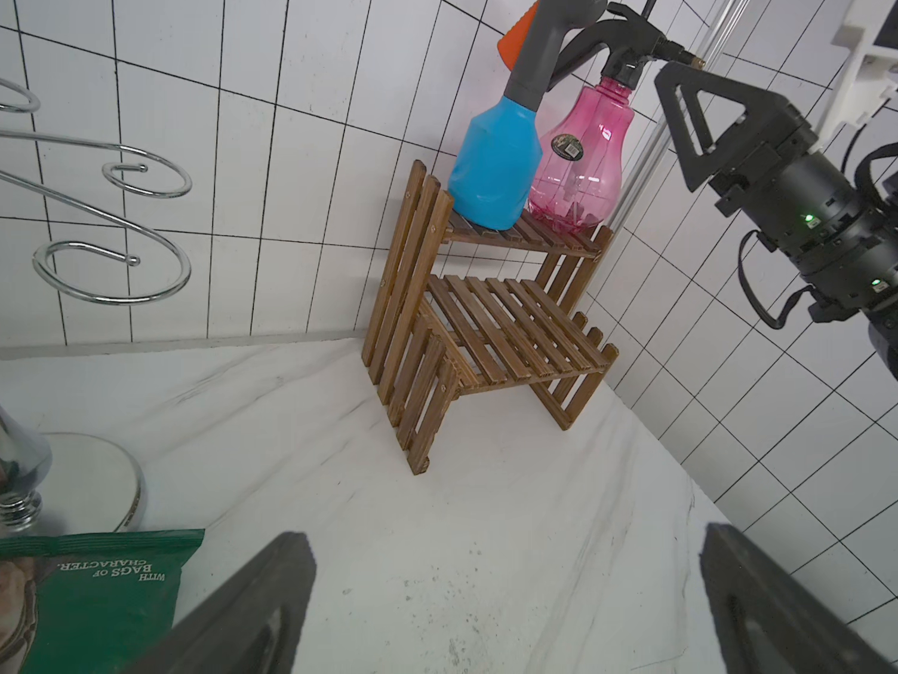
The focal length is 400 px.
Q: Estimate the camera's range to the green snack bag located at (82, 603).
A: Roughly 265 millimeters from the viewpoint.
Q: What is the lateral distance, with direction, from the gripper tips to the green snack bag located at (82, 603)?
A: Best guess: 270 millimeters left.
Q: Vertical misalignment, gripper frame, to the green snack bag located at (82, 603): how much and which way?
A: You need 189 millimeters down.
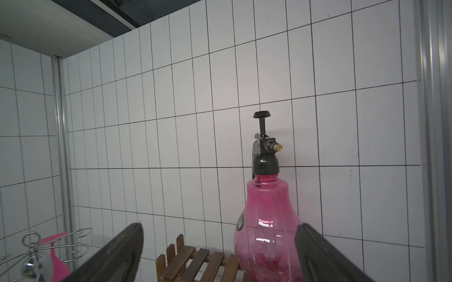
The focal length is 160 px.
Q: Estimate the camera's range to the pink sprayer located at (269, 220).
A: Roughly 287 millimeters from the viewpoint.
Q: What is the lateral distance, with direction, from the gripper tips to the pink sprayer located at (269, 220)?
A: Best guess: 89 millimeters right.
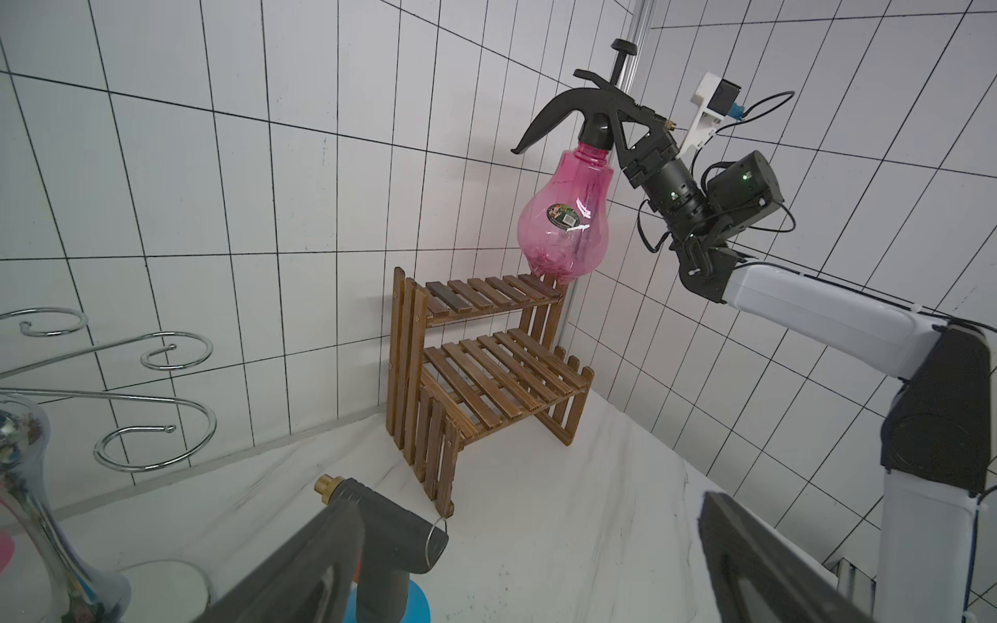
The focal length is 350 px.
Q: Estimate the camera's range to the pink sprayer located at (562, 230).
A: Roughly 492 millimeters from the viewpoint.
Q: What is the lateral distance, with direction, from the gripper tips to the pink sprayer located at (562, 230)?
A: Best guess: 67 millimeters right.
